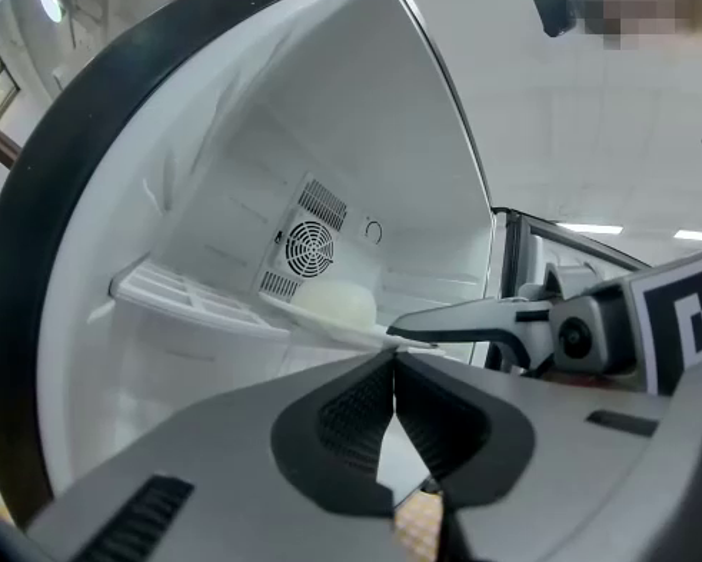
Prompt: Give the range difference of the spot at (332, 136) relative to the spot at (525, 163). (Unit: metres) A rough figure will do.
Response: -1.99

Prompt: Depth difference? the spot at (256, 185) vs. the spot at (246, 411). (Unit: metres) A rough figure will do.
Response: 0.18

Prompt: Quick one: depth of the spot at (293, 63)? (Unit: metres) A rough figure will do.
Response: 0.15

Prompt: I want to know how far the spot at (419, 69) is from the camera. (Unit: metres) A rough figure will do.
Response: 0.13

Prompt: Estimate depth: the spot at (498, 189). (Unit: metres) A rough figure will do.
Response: 2.89

